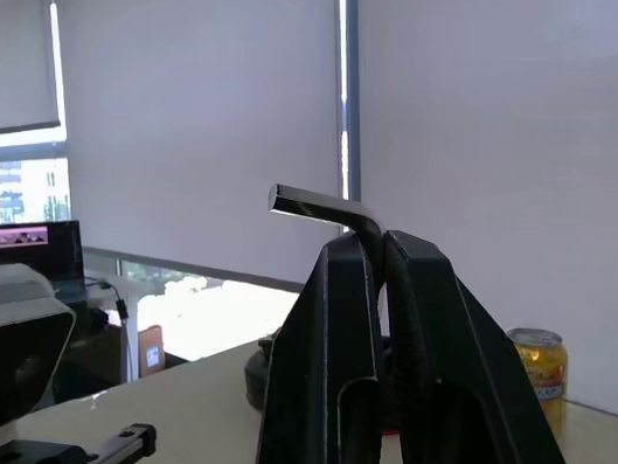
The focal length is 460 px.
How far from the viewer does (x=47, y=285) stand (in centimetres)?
16.3

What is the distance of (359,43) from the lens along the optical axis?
2.681 ft

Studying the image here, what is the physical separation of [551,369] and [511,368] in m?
0.51

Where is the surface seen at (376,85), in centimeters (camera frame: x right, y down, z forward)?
(12.0, -25.9, 80.8)

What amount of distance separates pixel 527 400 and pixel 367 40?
0.83 m

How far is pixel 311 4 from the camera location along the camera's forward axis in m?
0.85

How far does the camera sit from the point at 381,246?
0.301 feet

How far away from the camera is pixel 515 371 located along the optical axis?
6.4cm

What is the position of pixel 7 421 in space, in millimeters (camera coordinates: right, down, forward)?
(-106, 66, 159)

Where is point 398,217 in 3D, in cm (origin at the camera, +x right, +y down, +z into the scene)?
(15.9, -2.5, 81.3)

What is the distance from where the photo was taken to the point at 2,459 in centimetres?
17.0

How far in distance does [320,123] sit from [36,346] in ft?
2.52

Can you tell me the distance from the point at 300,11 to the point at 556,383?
0.75 m

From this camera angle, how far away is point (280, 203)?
0.294 feet

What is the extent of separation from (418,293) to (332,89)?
2.729ft

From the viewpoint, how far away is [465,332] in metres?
0.07

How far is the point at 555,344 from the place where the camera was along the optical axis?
0.51 metres
